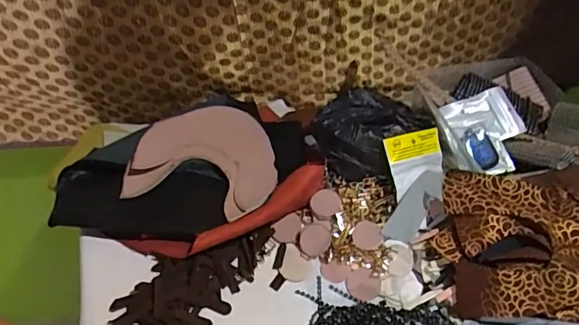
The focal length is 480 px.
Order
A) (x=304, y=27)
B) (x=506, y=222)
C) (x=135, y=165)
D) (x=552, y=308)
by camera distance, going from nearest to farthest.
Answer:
1. (x=552, y=308)
2. (x=506, y=222)
3. (x=135, y=165)
4. (x=304, y=27)

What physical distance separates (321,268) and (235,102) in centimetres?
27.6

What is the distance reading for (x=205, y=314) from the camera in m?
0.48

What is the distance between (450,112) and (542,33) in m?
0.24

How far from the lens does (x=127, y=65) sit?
615 mm

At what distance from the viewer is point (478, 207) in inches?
19.90

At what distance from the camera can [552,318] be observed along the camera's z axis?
1.502 feet

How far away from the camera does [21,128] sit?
711mm

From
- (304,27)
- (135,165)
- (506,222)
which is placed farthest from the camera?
(304,27)

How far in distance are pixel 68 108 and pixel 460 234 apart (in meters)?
0.55

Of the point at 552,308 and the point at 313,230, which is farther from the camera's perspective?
the point at 313,230

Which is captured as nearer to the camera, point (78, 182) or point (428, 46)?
point (78, 182)

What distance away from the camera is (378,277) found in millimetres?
510

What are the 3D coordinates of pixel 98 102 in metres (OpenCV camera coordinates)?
(-0.268, -0.085, 0.667)

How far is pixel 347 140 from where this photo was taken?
1.825 feet

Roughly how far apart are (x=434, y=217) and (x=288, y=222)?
170 mm

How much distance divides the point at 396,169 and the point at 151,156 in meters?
0.28

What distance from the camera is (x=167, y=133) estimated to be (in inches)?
22.84

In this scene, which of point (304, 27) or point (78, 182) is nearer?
point (78, 182)

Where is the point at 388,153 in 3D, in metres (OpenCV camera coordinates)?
(0.114, -0.010, 0.550)

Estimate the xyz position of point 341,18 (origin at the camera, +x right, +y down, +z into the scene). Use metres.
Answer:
(0.068, -0.187, 0.616)

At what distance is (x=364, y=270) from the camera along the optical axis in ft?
1.69

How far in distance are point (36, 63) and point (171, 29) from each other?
175 mm
